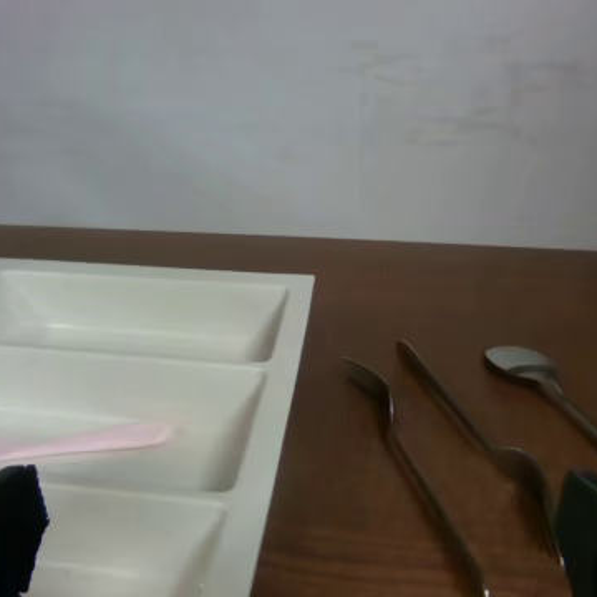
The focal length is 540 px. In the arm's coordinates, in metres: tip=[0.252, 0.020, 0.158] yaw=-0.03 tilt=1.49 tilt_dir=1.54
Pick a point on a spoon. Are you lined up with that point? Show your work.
Spoon: at (518, 364)
Going straight down, the gripper lands: below the image
Error right in the image ~ 0.169 m
Error up in the image ~ 0.263 m
Image right, in the arm's axes = (cos(yaw), sin(yaw)) = (cos(-0.03), sin(-0.03)) = (1.000, -0.030)
Image up, in the arm's axes = (-sin(yaw), cos(yaw)) = (0.030, 1.000)
Move = error right * image right + error up * image up = 0.169 * (1.000, -0.030) + 0.263 * (0.030, 1.000) = (0.177, 0.258) m
Goal = tip + move = (0.252, 0.020) + (0.177, 0.258) = (0.429, 0.278) m
Length of the move = sqrt(0.177**2 + 0.258**2) = 0.313 m
Lined up (within 0.02 m)? 0.313 >= 0.02, so no
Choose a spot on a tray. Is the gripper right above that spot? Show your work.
Tray: at (57, 349)
Going straight down, the gripper lands: below the image
Error right in the image ~ -0.154 m
Error up in the image ~ 0.220 m
Image right, in the arm's axes = (cos(yaw), sin(yaw)) = (cos(-0.03), sin(-0.03)) = (1.000, -0.030)
Image up, in the arm's axes = (-sin(yaw), cos(yaw)) = (0.030, 1.000)
Move = error right * image right + error up * image up = -0.154 * (1.000, -0.030) + 0.220 * (0.030, 1.000) = (-0.147, 0.225) m
Goal = tip + move = (0.252, 0.020) + (-0.147, 0.225) = (0.105, 0.245) m
Length of the move = sqrt((-0.147)**2 + 0.225**2) = 0.269 m
Lined up (within 0.02 m)? 0.269 >= 0.02, so no
